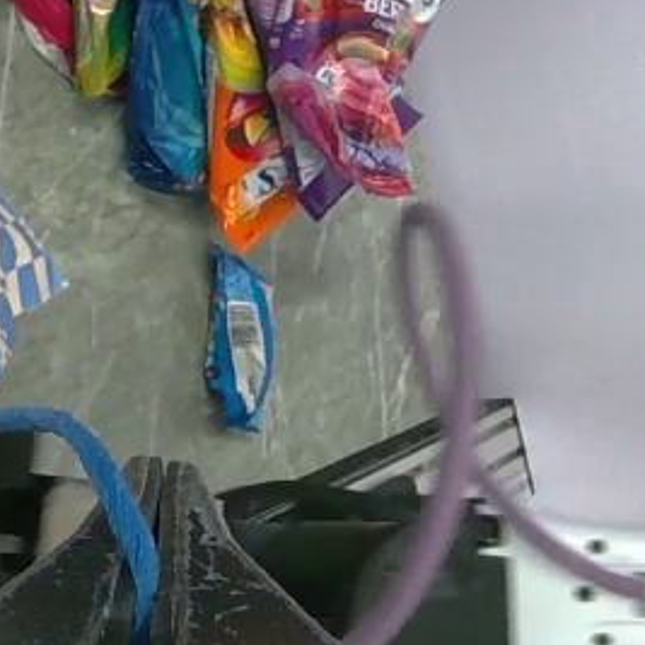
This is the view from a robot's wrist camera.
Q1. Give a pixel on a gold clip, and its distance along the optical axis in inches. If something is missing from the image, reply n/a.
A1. n/a

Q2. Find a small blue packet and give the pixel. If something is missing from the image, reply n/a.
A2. (x=240, y=336)

